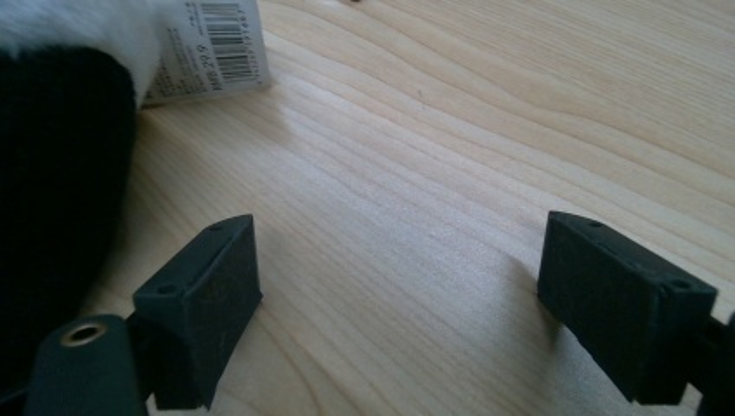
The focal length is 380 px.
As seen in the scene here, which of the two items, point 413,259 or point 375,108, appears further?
point 375,108

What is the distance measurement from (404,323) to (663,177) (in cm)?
9.7

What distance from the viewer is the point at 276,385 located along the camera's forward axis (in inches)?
3.65

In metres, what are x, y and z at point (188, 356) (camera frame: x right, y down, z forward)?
(-0.029, 0.024, 0.060)

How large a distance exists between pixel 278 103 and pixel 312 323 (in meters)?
0.081

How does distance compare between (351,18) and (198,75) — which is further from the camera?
(351,18)

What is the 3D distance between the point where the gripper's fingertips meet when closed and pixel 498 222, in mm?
31

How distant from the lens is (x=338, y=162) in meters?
0.125

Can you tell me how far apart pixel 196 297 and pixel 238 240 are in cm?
1.8

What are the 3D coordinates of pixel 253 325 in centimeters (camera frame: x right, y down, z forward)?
(-3.0, 3.1, 10.0)

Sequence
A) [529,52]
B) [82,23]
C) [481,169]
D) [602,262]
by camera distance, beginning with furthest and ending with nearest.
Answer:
[529,52] → [481,169] → [82,23] → [602,262]

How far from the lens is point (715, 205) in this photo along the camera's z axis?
11.5cm

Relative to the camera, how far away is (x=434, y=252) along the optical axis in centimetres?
10.9

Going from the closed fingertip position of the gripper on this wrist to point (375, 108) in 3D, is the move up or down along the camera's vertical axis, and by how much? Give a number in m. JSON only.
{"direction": "up", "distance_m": 0.043}

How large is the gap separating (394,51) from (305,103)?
0.044 m

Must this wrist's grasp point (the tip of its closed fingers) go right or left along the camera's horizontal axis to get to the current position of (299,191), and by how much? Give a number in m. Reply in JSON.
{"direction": "left", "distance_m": 0.030}

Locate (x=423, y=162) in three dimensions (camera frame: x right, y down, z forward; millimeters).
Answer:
(19, -15, 125)

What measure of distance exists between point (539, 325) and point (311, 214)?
71mm

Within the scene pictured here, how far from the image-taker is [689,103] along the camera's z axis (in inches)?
5.34

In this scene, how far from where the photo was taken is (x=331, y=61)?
0.149 m

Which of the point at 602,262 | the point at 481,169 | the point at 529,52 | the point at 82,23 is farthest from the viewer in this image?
the point at 529,52

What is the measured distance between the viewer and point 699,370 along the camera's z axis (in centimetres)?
5.8

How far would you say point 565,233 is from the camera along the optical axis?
7.8cm

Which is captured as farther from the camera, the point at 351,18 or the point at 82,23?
the point at 351,18

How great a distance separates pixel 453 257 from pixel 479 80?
0.241 feet

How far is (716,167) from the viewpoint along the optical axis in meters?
0.122

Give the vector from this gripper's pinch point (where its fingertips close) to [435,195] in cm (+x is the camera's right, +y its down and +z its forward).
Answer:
(1.3, -1.1, 0.6)
